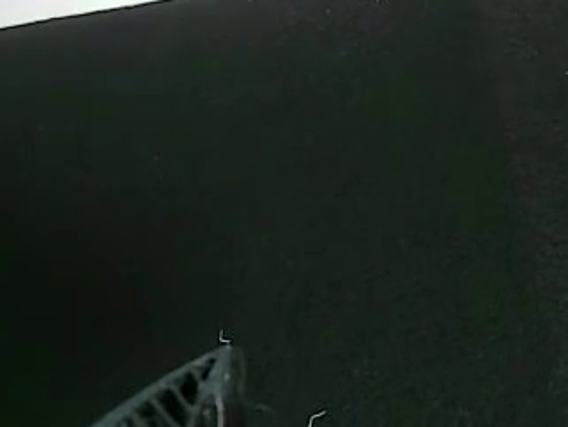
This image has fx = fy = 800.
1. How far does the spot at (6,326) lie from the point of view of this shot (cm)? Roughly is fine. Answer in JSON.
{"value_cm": 36}
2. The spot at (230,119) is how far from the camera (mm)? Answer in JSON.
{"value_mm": 383}
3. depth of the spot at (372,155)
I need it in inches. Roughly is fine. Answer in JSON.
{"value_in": 14}
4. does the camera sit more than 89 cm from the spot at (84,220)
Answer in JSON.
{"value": false}
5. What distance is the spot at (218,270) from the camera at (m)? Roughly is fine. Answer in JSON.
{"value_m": 0.35}
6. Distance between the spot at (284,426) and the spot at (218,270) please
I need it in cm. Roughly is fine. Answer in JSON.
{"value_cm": 7}
